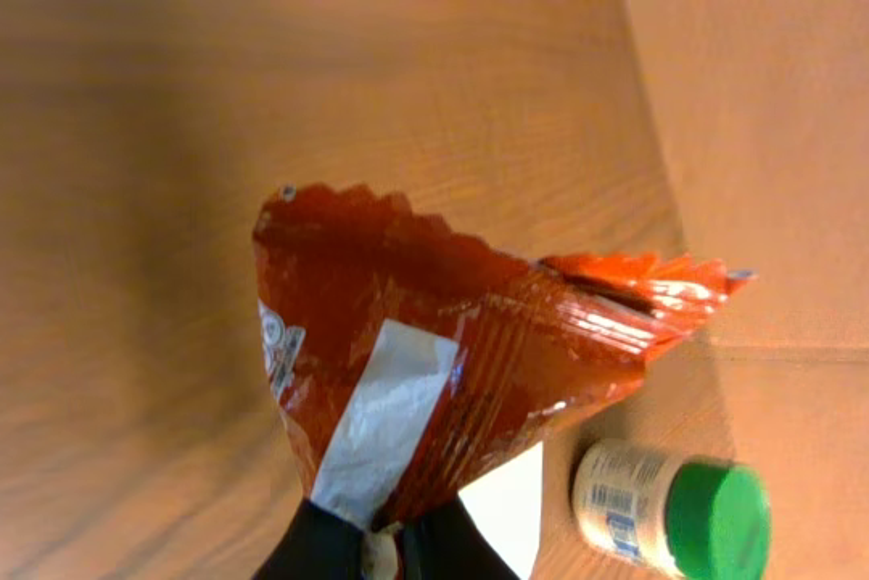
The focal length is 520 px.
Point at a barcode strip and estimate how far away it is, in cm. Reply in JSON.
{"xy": [610, 498], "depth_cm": 31.1}
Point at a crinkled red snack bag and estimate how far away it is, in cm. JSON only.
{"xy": [443, 343], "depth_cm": 6.2}
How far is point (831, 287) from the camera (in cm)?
37.4
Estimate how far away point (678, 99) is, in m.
0.414
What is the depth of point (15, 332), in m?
0.187
